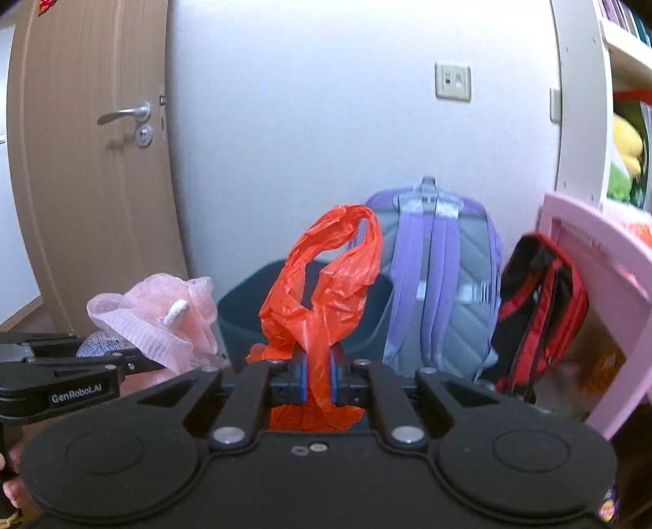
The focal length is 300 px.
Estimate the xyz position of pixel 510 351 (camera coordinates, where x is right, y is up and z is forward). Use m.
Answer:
(0.388, -0.155, 0.526)

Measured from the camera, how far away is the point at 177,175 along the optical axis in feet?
2.616

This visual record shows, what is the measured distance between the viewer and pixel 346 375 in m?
0.100

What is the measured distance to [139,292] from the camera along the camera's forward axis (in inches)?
7.87

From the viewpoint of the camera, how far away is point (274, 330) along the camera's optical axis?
0.136m

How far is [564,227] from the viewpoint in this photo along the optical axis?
0.515 m

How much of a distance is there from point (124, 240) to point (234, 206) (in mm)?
342

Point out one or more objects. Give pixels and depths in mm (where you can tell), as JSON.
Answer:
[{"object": "crumpled orange plastic bag", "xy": [326, 285], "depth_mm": 136}, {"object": "pink sponge", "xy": [163, 313], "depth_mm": 193}, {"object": "pink chair", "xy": [599, 285]}, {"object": "dark teal bin", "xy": [367, 318]}, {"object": "purple backpack", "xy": [440, 277], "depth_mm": 569}, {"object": "wooden door", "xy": [90, 183], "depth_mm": 649}]

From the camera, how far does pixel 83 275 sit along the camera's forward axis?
794 mm

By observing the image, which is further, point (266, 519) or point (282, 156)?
point (282, 156)

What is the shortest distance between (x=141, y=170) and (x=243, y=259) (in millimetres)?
397

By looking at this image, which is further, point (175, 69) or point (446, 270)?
point (175, 69)

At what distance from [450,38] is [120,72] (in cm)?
81.1

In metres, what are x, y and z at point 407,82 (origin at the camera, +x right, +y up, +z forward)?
(0.191, 0.438, 0.565)

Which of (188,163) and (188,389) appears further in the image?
(188,163)

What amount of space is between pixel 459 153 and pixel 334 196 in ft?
1.063

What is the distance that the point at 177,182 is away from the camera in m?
0.810

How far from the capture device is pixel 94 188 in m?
0.657
